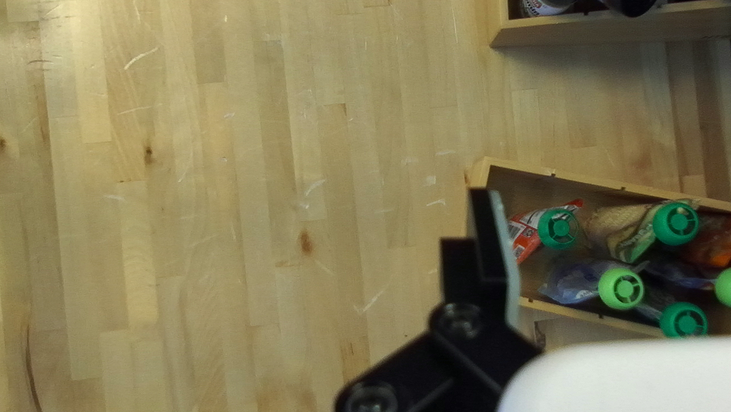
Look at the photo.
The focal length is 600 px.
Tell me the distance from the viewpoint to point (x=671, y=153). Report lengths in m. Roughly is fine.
approx. 0.59 m

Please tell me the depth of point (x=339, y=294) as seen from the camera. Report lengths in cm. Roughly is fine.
approx. 60 cm

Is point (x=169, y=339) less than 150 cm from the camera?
yes

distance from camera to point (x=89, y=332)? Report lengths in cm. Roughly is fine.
approx. 60 cm

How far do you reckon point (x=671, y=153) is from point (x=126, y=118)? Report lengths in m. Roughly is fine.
approx. 0.55 m

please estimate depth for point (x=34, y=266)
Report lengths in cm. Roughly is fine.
approx. 60 cm

